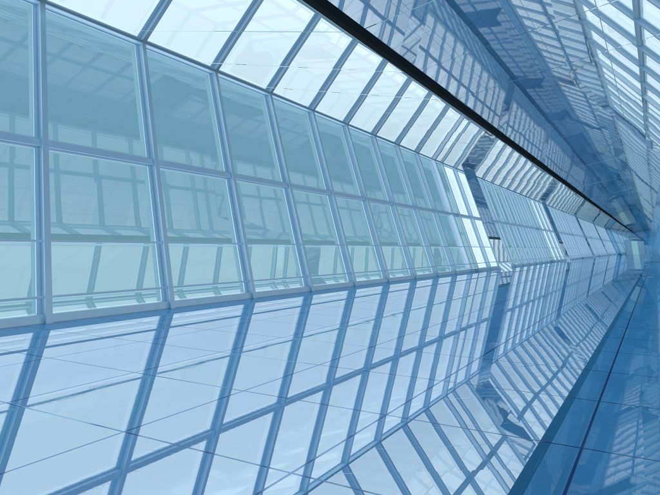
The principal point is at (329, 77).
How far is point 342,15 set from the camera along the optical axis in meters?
6.92

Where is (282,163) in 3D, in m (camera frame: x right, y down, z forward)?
(-1.10, 1.99, 12.65)

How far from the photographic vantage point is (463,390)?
11.8 ft

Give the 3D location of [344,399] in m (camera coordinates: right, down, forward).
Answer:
(0.09, 1.98, 3.35)

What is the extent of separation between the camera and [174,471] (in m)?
2.27

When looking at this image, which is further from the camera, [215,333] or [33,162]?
[33,162]

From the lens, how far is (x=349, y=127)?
16.9 metres

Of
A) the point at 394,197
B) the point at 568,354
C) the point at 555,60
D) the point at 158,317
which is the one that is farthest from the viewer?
the point at 394,197

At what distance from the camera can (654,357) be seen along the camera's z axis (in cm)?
477

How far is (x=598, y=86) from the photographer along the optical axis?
35.9 feet

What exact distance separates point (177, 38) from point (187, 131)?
142ft

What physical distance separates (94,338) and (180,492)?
3977 mm

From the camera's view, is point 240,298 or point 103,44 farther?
point 103,44

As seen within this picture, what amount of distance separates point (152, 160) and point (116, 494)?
7347 mm

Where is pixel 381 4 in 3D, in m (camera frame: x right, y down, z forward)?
(0.61, -0.86, 6.46)

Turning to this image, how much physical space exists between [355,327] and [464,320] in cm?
162

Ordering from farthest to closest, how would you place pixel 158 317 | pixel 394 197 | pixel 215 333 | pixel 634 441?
pixel 394 197
pixel 158 317
pixel 215 333
pixel 634 441

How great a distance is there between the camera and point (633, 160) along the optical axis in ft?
66.6

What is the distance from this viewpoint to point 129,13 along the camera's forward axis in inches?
322

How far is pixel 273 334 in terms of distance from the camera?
5.78m

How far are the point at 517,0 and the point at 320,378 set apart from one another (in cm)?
498

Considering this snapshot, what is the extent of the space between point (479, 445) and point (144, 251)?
168 ft

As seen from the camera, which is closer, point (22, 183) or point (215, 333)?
point (215, 333)
